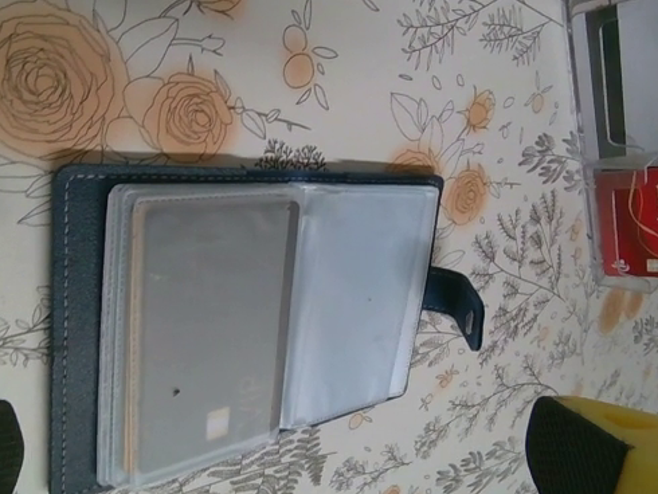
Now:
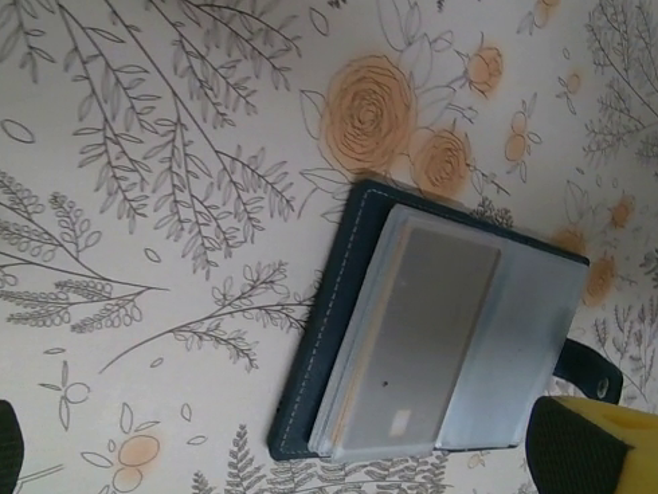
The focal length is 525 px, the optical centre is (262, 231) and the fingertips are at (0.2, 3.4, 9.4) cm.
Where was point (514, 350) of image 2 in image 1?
[362, 302]
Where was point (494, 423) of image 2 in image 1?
[361, 382]
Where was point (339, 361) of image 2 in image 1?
[103, 383]
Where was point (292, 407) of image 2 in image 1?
[60, 446]
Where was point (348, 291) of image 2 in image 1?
[86, 304]
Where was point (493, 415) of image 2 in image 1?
[357, 374]
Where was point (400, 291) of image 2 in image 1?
[156, 288]
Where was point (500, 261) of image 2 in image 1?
[300, 214]
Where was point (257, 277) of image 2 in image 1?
out of view
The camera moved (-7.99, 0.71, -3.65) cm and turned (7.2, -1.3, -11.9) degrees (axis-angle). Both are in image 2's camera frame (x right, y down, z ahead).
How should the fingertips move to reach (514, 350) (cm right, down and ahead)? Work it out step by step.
In image 1: (362, 302)
Lens distortion: small
Corrected for the turn = (362, 302) rotated by (-7.2, 1.3, 11.9) degrees = (353, 392)
Shift in x = 353 − 514 = -161 px
Pixels from centre = 353 − 262 = 91 px
Depth = (focal length × move right − pixels from centre × move ahead) ÷ shift = (525 × (-7.99) − 91 × (-3.65)) ÷ (-161) = (-4194.75 − (-332.15)) ÷ (-161) = -3862.6 ÷ (-161) = 24.0 cm
Right of the camera = (x − centre x) × depth ÷ focal length = (514 − 262) × 24.0 ÷ 525 = 11.5 cm
Down from the camera = (y − centre y) × depth ÷ focal length = (350 − 231) × 24.0 ÷ 525 = 5.4 cm
Offset = (right, down, depth) − fingertips = (11.5, 5.4, 24.0) − (0.2, 3.4, 9.4) = (11.3, 2.0, 14.6) cm
Would the fingertips close on that exact spot? no
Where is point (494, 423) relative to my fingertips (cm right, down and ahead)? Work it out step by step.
In image 1: (361, 382)
Lens distortion: small
Corrected for the turn = (361, 382) rotated by (-7.2, 1.3, 11.9) degrees = (336, 477)
Shift in x = 336 − 494 = -158 px
Pixels from centre = 336 − 262 = 74 px
Depth = (focal length × move right − pixels from centre × move ahead) ÷ shift = (525 × (-7.99) − 74 × (-3.65)) ÷ (-158) = (-4194.75 − (-270.1)) ÷ (-158) = -3924.65 ÷ (-158) = 24.8 cm
Right of the camera ≈ 11.1 cm
Down from the camera ≈ 9.2 cm
Offset = (right, down, depth) − fingertips = (11.1, 9.2, 24.8) − (0.2, 3.4, 9.4) = (10.9, 5.8, 15.4) cm
Would the fingertips close on that exact spot? no
